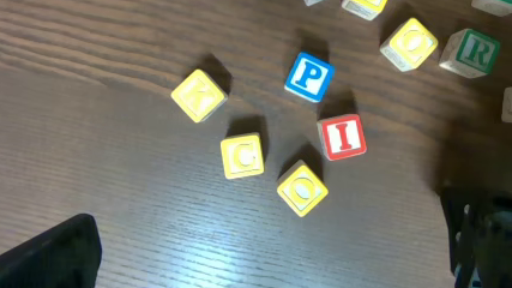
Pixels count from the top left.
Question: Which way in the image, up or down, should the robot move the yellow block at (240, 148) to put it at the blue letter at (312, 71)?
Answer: Up.

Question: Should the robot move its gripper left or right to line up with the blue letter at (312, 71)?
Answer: Right.

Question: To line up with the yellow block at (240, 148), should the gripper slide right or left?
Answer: Left.

